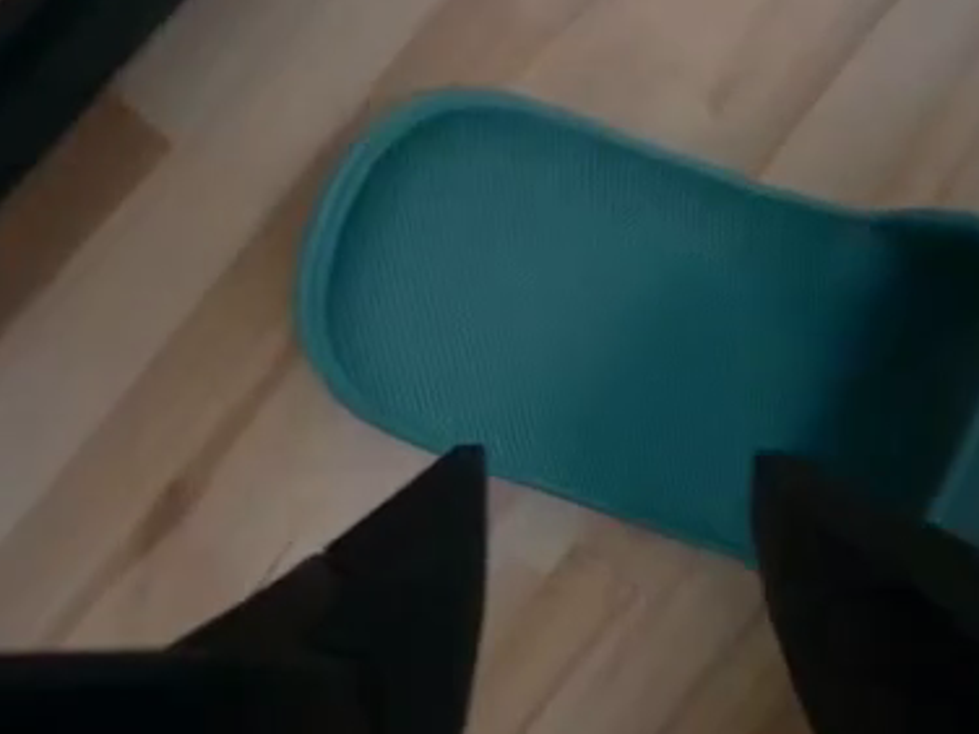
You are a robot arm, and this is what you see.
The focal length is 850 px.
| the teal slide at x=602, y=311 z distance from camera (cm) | 20 |
